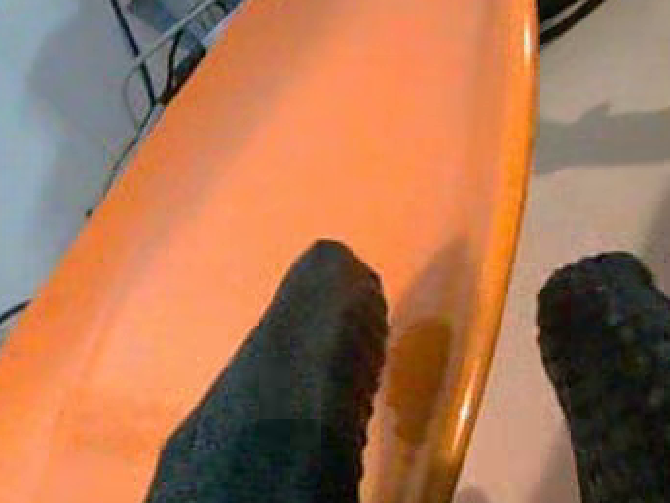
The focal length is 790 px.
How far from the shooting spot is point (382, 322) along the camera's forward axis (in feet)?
0.307

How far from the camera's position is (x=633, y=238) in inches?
9.70

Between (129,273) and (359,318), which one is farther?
(129,273)

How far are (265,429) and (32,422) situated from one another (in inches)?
8.88

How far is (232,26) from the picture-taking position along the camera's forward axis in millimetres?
251

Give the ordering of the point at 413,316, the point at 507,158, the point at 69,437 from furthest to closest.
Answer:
1. the point at 69,437
2. the point at 413,316
3. the point at 507,158

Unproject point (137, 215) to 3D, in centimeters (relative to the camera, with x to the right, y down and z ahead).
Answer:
(-6.7, -1.2, 27.4)

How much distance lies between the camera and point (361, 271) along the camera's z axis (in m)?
0.093

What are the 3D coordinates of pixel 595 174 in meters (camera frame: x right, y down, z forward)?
(0.100, -0.030, 0.292)

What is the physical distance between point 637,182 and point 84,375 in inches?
7.83

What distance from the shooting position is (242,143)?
9.16 inches

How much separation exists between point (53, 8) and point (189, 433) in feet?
2.444

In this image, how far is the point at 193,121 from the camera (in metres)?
0.259

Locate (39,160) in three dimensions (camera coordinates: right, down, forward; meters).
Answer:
(-0.259, -0.081, 0.713)

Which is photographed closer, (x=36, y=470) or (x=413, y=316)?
(x=413, y=316)

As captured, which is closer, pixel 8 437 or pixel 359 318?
pixel 359 318

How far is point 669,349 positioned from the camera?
2.86 inches

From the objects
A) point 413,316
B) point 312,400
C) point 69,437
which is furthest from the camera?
point 69,437

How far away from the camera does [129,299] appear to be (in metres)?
0.264

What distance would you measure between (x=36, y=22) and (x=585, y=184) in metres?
0.594

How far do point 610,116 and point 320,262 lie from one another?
0.255 m

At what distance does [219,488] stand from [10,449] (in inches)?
8.92

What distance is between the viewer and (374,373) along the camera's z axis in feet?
0.285
